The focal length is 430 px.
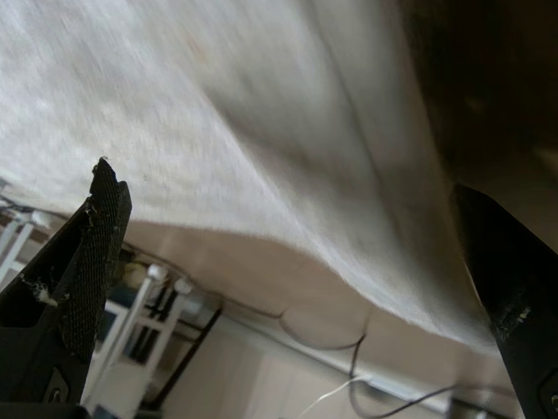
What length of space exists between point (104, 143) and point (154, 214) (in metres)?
0.209

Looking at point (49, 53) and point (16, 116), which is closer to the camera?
point (49, 53)

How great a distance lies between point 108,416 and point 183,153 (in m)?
1.234

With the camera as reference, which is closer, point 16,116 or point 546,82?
point 546,82

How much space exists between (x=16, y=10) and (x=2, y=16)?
0.016m

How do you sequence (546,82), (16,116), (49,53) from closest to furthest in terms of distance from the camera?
(546,82), (49,53), (16,116)

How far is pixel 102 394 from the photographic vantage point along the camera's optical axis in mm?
1218

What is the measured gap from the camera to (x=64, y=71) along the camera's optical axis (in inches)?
10.19

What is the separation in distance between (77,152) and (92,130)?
9.3cm

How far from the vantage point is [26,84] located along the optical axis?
0.989 feet

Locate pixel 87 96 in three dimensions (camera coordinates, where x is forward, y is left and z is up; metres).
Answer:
(0.281, 0.128, 0.075)

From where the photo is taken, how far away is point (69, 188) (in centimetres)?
62.3

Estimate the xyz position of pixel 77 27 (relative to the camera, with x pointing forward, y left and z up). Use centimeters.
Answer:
(21.1, 10.1, 9.0)

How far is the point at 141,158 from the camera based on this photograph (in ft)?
1.192

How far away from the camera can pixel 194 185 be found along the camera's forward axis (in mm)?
383

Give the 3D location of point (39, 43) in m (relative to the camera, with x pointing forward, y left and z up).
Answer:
(0.239, 0.136, 0.094)

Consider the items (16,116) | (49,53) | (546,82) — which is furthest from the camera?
(16,116)

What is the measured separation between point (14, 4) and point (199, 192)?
0.216 m

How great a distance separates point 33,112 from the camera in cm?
35.1

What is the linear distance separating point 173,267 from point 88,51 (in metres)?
1.012

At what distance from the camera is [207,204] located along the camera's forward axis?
0.423 metres

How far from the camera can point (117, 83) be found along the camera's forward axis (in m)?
0.251
